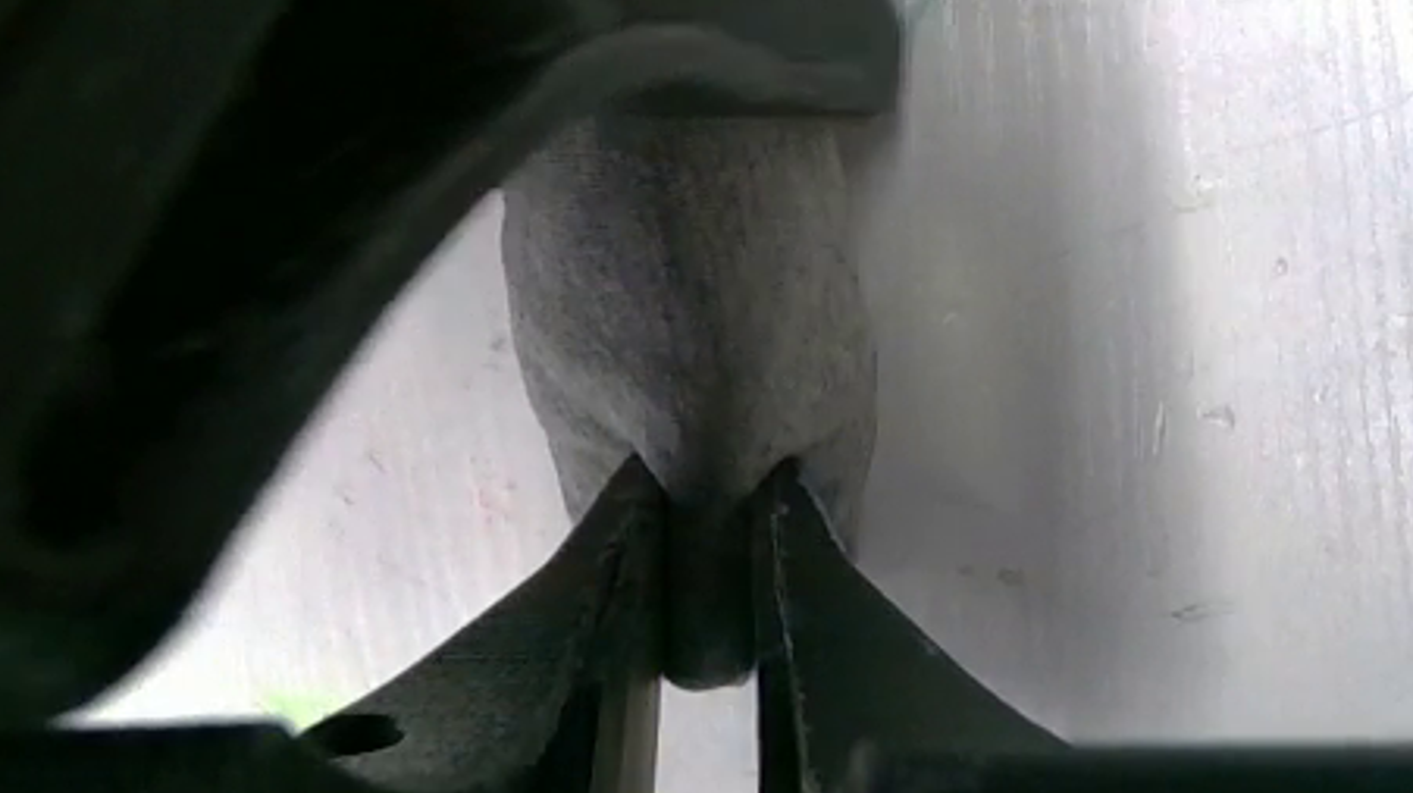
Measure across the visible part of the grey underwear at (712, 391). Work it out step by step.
Actual size ~ 4.0 cm
Endpoints: (541, 418), (872, 367)
Size in the image = sqrt((872 - 541)**2 + (418 - 367)**2) = 335 px
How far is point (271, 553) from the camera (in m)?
0.185
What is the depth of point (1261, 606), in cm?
14.3
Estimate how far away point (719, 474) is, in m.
0.126
